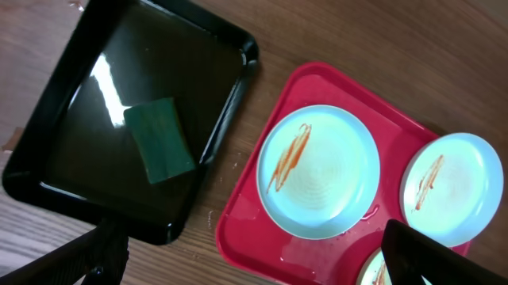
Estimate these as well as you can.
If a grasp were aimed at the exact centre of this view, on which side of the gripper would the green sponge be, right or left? left
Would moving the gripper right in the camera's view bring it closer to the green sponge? no
